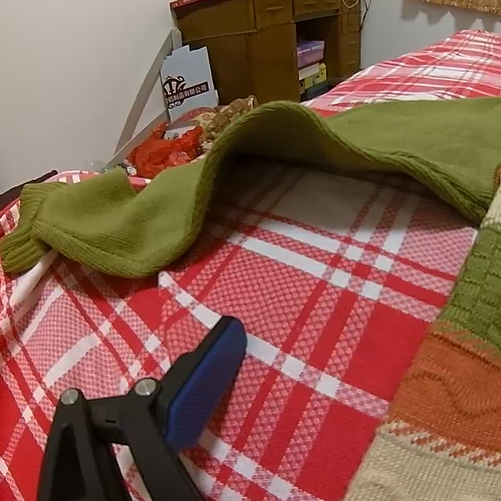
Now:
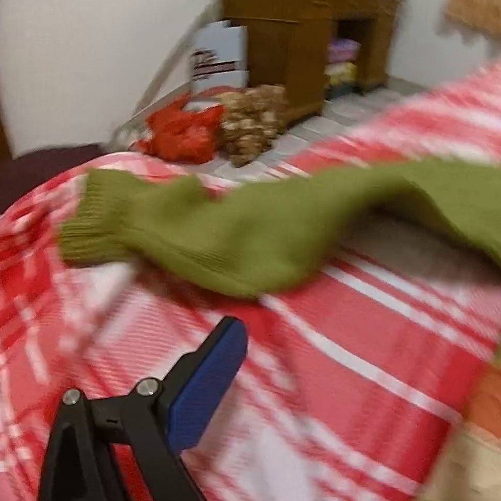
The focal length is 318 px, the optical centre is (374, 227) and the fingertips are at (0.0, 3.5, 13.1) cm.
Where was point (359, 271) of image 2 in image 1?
[262, 231]
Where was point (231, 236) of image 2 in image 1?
[137, 219]
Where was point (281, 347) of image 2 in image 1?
[164, 327]
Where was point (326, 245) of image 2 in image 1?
[208, 202]
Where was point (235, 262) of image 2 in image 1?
[138, 244]
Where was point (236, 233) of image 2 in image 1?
[142, 216]
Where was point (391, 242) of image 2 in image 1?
[304, 193]
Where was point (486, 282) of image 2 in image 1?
[431, 223]
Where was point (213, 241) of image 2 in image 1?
[116, 225]
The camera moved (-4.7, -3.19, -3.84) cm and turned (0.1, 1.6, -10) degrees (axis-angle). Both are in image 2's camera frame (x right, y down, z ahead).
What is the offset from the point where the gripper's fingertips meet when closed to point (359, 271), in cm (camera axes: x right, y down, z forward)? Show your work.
In image 1: (262, 231)
Lens distortion: small
Without the rotation = (262, 231) rotated by (-0.1, -1.6, 10) degrees = (253, 211)
Parallax in x = 253 - 359 = -106 px
Pixels from centre = 253 - 374 = -121 px
Depth = (focal length · move right - pixels from centre · move ahead) / parallax = (318 · (-4.7) - (-121) · (-3.84)) / (-106) = (-1494.6 - 464.64) / (-106) = -1959.24 / (-106) = 18.5 cm
Right of the camera = (x - centre x) · depth / focal length = (359 - 374) · 18.5 / 318 = -0.9 cm
Down from the camera = (y - centre y) · depth / focal length = (271 - 227) · 18.5 / 318 = 2.6 cm
Offset = (right, down, depth) - fingertips = (-0.9, 2.6, 18.5) - (0.0, 3.5, 13.1) = (-0.9, -0.9, 5.4) cm
Between the fingers? no
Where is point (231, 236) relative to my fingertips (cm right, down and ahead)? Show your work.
In image 1: (137, 219)
Lens distortion: too large to triangulate
Depth ≈ 17.2 cm
Right of the camera ≈ -8.4 cm
Down from the camera ≈ 0.5 cm
Offset = (right, down, depth) - fingertips = (-8.4, 0.5, 17.2) - (0.0, 3.5, 13.1) = (-8.4, -3.0, 4.1) cm
Between the fingers? no
